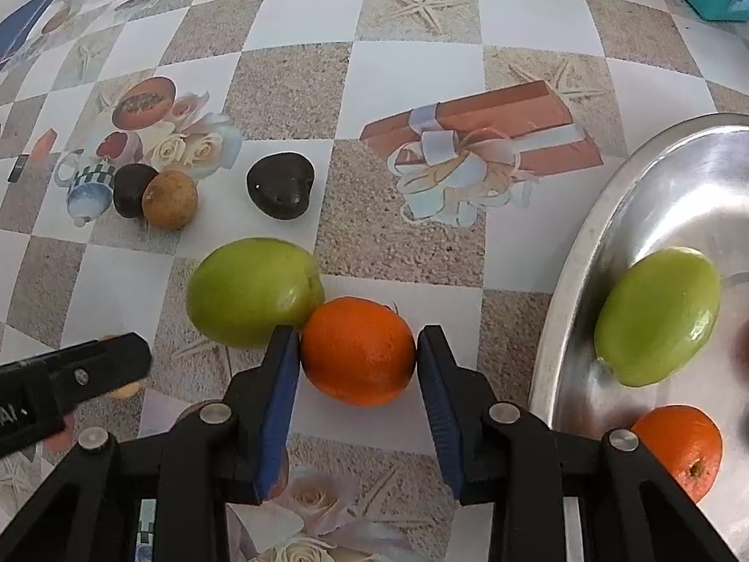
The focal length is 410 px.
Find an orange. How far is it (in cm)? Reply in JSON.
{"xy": [357, 350], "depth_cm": 11.2}
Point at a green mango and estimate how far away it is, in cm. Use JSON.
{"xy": [657, 317], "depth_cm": 9.6}
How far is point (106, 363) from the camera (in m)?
0.117
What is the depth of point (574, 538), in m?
0.088
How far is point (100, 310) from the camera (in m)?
0.172
